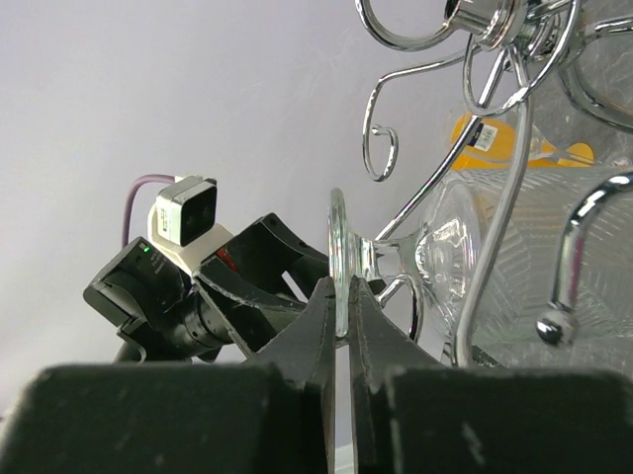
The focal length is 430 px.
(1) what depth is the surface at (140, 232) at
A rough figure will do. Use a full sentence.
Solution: The scene depth at the surface at (140, 232) is 74 centimetres.
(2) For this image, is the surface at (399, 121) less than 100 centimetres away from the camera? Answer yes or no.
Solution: Yes.
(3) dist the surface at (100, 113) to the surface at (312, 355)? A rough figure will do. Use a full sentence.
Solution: Measured point to point, the surface at (100, 113) and the surface at (312, 355) are 77 centimetres apart.
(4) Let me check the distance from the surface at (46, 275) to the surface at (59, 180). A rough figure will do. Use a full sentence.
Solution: The straight-line distance between the surface at (46, 275) and the surface at (59, 180) is 16 centimetres.
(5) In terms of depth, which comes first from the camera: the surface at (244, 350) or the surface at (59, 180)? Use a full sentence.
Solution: Comparing the surface at (244, 350) and the surface at (59, 180), the smaller distance from the camera belongs to the surface at (244, 350).
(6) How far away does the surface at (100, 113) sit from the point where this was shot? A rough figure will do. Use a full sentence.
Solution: The scene depth at the surface at (100, 113) is 73 centimetres.
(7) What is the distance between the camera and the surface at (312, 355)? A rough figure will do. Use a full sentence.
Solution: Along the camera's viewing axis, the surface at (312, 355) is 8 centimetres out.
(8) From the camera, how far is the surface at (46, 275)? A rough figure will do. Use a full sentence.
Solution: Looking through the camera, the surface at (46, 275) is about 75 centimetres away.
